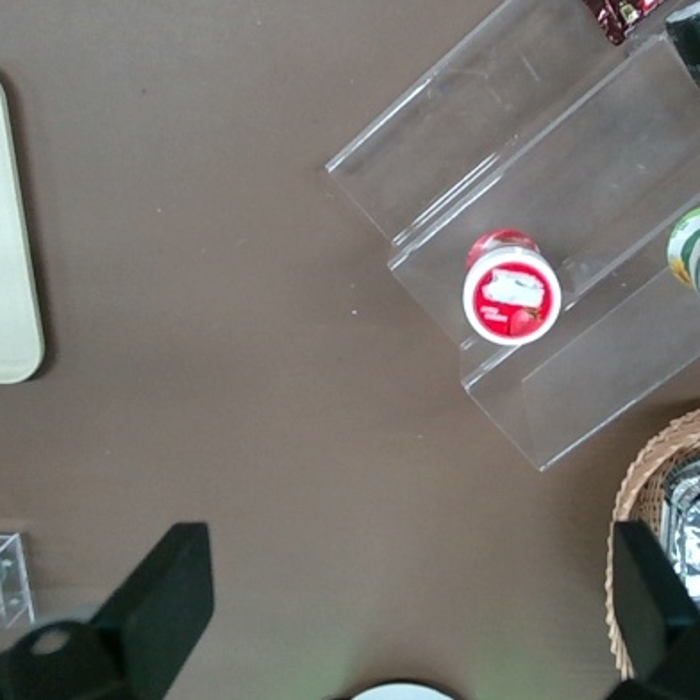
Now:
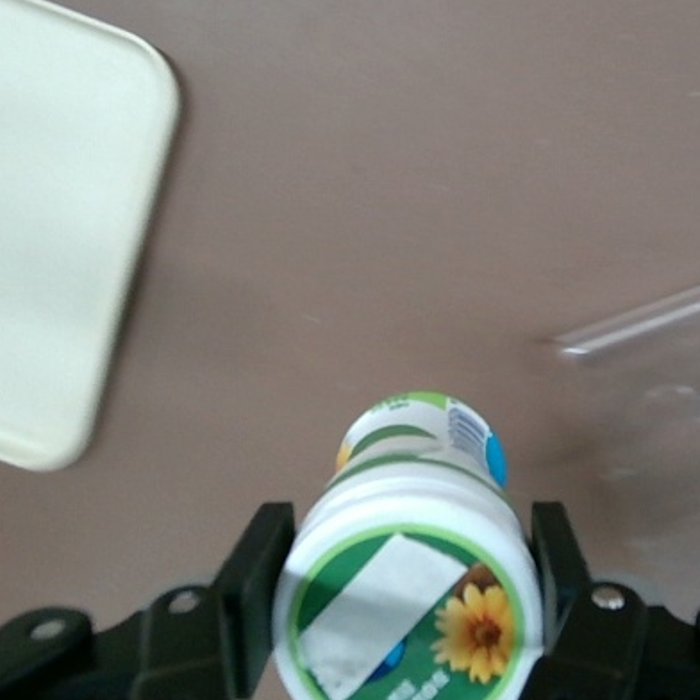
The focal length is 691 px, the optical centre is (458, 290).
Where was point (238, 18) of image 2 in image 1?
[17, 14]
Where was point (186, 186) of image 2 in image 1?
[34, 147]
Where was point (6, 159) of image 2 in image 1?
out of view
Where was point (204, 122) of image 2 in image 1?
[27, 97]
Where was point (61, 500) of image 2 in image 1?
[46, 403]
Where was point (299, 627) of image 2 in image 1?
moved
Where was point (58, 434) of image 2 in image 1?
[23, 355]
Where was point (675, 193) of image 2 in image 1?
[366, 24]
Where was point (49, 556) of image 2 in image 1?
[54, 445]
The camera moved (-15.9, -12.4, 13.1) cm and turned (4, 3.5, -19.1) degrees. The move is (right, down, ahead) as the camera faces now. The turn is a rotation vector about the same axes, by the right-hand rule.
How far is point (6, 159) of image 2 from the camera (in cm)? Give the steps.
Same point in image 1: out of view, so can't triangulate
Estimated depth: about 39.1 cm
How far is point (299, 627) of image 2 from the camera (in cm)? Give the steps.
Same point in image 1: it moved, so can't triangulate
Estimated depth: about 13.1 cm
